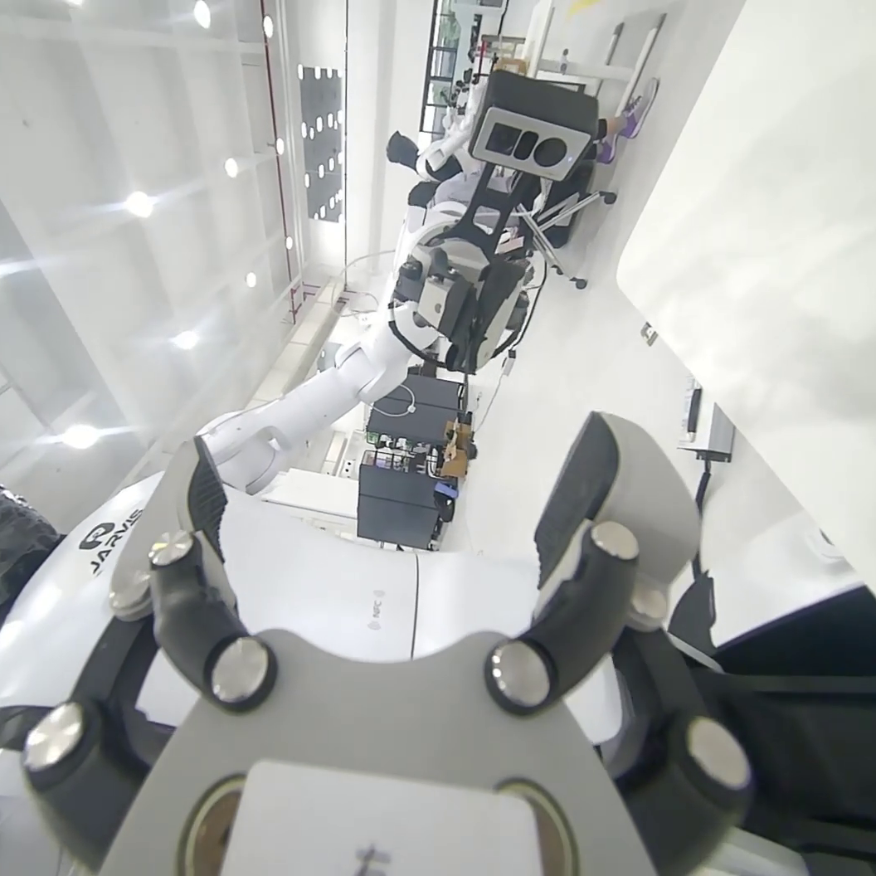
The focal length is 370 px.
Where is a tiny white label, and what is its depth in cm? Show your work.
Location: (300, 820)
Endpoints: (236, 818), (533, 818)
Span in pixels = 533 − 236 = 297 px
Actual span ≈ 3.6 cm
Depth = focal length × actual span ÷ span in pixels = 370 × 3.6 ÷ 297 = 4.5 cm
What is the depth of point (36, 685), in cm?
31.7
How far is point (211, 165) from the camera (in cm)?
527.9
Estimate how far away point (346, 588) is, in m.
0.40
